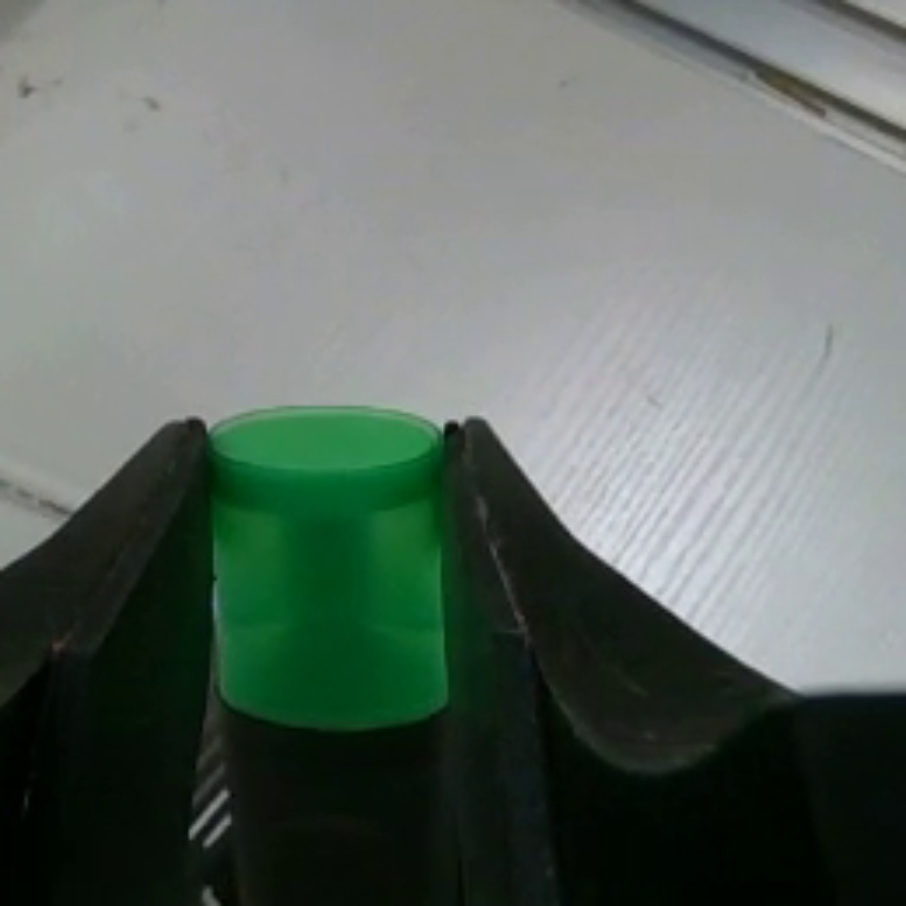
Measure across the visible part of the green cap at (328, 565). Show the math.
Real size ≈ 3.4 cm
Endpoints: (326, 410), (331, 728)
Size in pixels = √((331 − 326)² + (728 − 410)²) = 318 px
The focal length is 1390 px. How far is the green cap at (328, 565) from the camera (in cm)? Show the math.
Distance = focal length × real size ÷ size in pixels = 1390 × 3.4 ÷ 318 = 14.9 cm
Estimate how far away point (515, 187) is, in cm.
38.7
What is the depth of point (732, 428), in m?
0.343
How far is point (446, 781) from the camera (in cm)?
15.8
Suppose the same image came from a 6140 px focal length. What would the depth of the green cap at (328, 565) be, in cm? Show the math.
Distance = focal length × real size ÷ size in pixels = 6140 × 3.4 ÷ 318 = 65.6 cm
